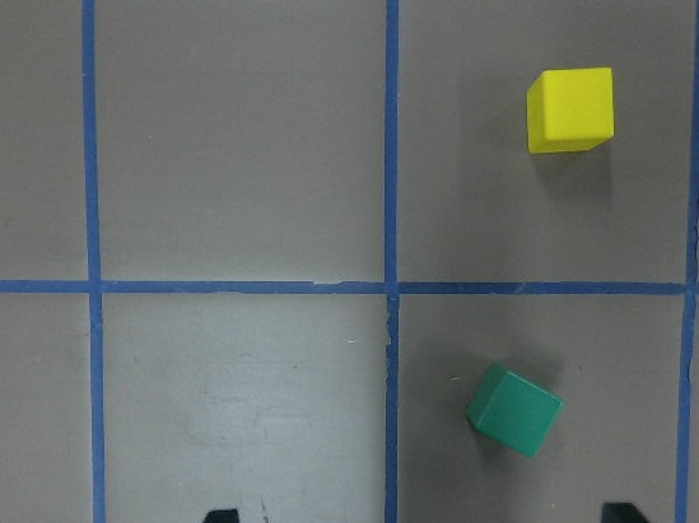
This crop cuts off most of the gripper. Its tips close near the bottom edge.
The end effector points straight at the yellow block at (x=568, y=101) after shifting 12.6 centimeters right and 17.4 centimeters up.
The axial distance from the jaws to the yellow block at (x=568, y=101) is 28.1 centimeters.
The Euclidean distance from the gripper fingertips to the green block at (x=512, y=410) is 28.4 centimeters.
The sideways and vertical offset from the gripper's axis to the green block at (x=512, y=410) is 8.9 centimeters right and 4.7 centimeters down.
